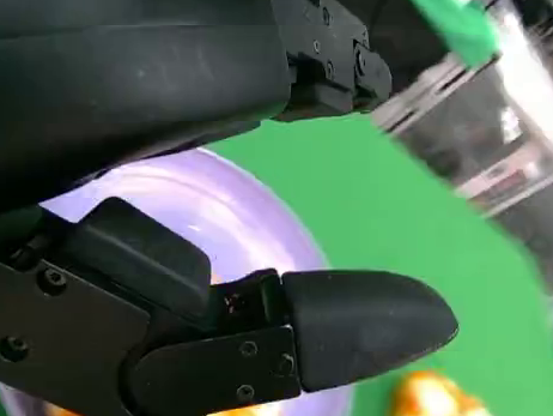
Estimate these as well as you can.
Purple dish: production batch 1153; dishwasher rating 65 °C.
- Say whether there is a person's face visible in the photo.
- No, there is no face visible in the photo.
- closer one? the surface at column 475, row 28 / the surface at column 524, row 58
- the surface at column 475, row 28
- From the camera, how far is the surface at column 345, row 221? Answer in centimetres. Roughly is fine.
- 39 cm
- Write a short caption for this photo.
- Black robotic fingers above a green surface
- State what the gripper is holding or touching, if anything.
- The gripper doesn't appear to be holding anything.
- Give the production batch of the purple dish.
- The purple dish's production batch is 1153.
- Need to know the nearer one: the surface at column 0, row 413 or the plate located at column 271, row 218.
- the surface at column 0, row 413
